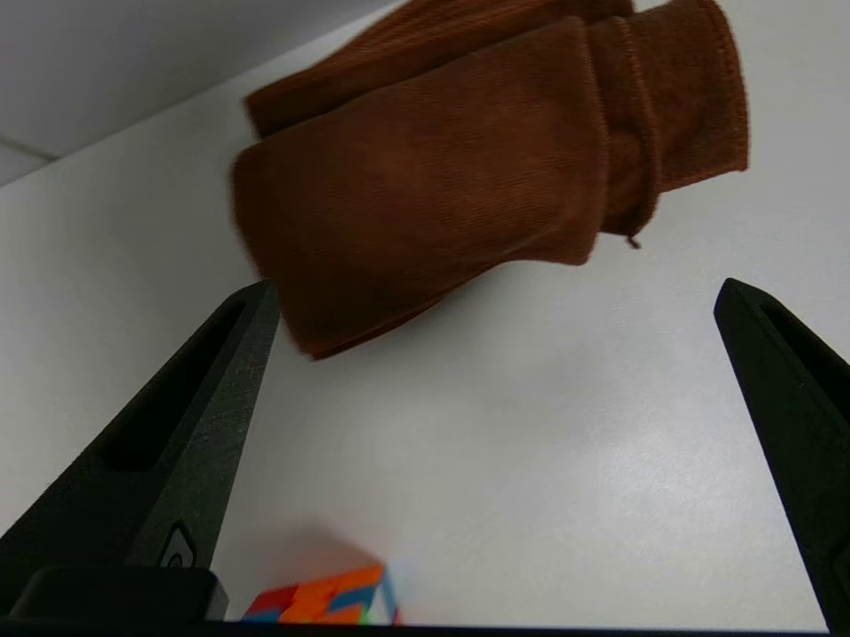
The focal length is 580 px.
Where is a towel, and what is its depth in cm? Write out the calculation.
Position in the image: (450, 176)
Edges: (238, 226), (736, 47)
Size in the image = √((736 − 238)² + (226 − 47)²) = 529 px
True size ≈ 15.9 cm
Distance from the camera = focal length × true size ÷ size in the image = 580 × 15.9 ÷ 529 = 17.4 cm
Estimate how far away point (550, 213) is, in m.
0.178
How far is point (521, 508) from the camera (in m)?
0.248
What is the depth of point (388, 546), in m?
0.248
